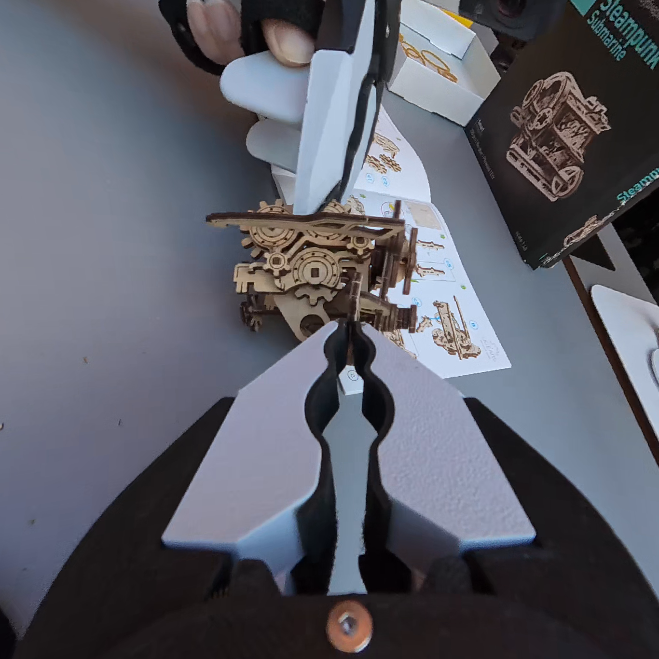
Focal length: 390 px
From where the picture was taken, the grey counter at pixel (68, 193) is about nineteen centimetres away.
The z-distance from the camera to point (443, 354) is twenty-four centimetres.
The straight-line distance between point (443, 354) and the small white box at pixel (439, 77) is thirty centimetres.
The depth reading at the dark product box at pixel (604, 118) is thirty centimetres.
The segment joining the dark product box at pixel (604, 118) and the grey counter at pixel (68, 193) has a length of thirty-six centimetres.
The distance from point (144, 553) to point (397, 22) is twenty-six centimetres.
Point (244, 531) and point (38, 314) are fourteen centimetres apart.
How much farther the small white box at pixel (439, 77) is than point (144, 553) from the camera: thirty-three centimetres.
